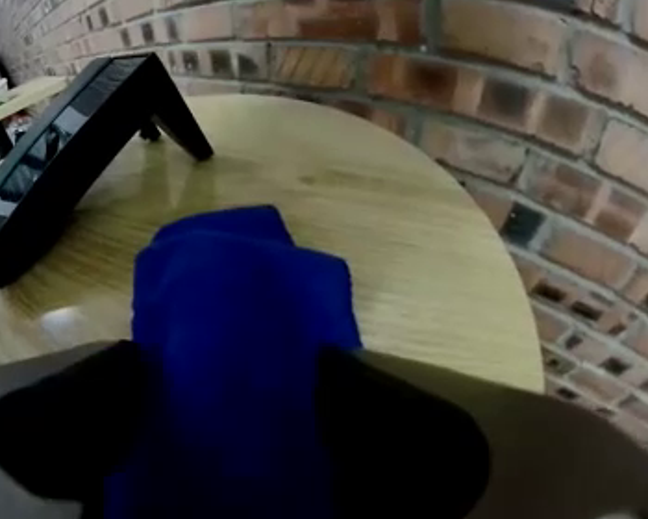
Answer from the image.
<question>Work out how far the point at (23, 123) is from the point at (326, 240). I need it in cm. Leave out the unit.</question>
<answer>257.4</answer>
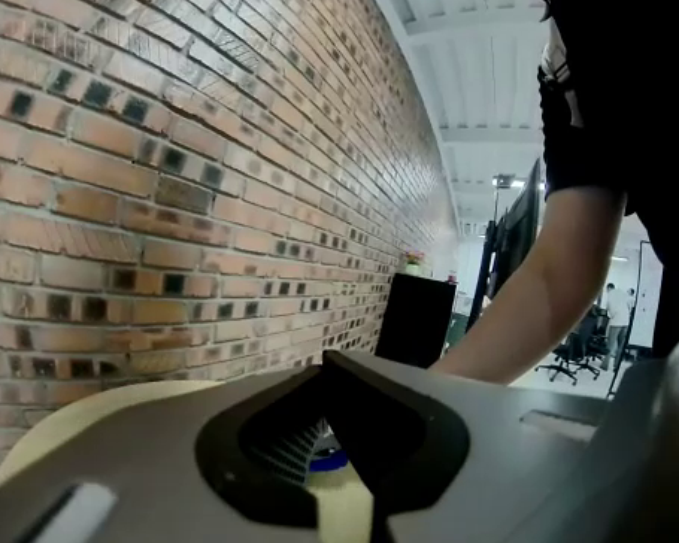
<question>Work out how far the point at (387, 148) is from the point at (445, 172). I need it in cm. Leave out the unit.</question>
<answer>223.5</answer>
